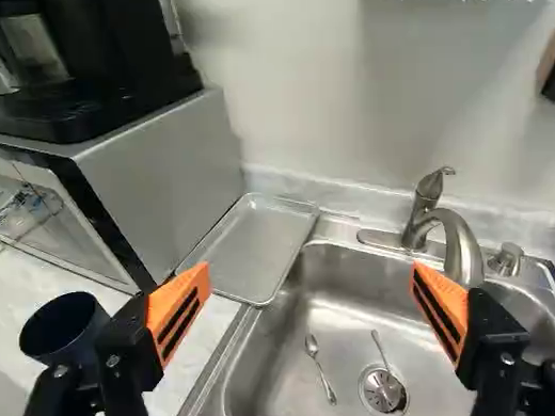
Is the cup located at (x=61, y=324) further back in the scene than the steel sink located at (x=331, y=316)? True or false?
False
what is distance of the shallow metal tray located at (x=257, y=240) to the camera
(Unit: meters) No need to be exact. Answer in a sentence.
From the lens, the shallow metal tray located at (x=257, y=240) is about 0.66 m away.
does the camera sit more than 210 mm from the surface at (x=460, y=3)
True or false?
True
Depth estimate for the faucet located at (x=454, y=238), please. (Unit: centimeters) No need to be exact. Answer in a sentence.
The range from the camera to the faucet located at (x=454, y=238) is 35 cm.
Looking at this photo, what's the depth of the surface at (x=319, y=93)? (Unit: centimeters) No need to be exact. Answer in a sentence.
Seen from the camera, the surface at (x=319, y=93) lies at a depth of 57 cm.
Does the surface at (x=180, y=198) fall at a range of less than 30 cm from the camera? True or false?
False
